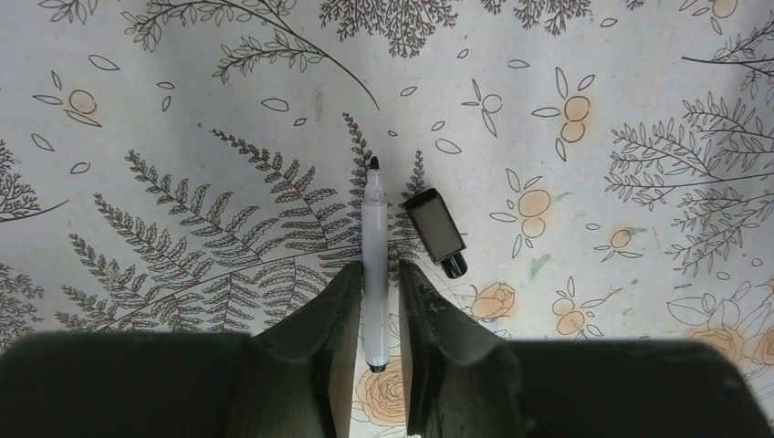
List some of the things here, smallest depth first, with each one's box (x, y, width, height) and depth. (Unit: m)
white marker: [361, 156, 28, 216]; 0.137 m
black marker cap: [404, 189, 63, 89]; 0.140 m

